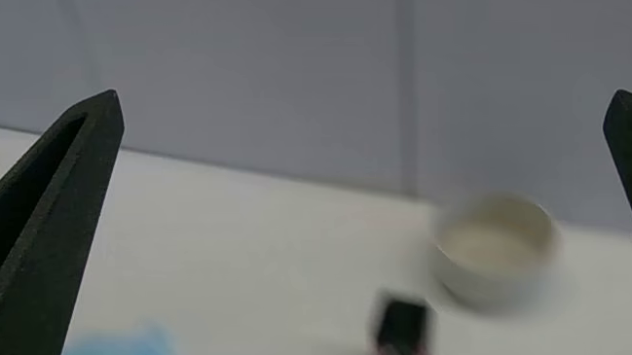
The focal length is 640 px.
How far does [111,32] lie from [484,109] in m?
0.417

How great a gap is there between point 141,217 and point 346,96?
0.292 meters

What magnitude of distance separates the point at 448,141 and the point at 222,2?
0.268 metres

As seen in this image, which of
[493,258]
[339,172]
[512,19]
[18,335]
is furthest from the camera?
[339,172]

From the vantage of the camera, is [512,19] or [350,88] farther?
[350,88]

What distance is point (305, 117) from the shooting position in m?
0.689

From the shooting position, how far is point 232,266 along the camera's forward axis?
0.680m

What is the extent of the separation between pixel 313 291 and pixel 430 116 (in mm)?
212

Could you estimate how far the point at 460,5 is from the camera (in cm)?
54.6

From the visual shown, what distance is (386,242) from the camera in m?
0.692

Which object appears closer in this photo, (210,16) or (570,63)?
(570,63)

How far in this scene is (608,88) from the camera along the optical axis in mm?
549

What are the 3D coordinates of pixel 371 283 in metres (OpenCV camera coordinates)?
(0.056, 0.106, 0.647)

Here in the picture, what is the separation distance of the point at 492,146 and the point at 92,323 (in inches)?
16.91

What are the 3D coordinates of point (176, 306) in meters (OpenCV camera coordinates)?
(-0.140, 0.130, 0.643)

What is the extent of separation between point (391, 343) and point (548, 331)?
179 millimetres

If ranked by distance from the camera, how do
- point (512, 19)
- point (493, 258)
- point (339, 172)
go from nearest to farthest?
1. point (512, 19)
2. point (493, 258)
3. point (339, 172)

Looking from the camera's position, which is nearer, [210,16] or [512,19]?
[512,19]

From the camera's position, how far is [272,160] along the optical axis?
0.764 metres

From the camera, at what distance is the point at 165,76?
28.38 inches

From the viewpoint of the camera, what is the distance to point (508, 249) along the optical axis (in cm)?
63.2

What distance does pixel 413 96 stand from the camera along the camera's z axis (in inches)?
24.53

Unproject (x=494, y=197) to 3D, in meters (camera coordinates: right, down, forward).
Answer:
(0.181, 0.020, 0.648)
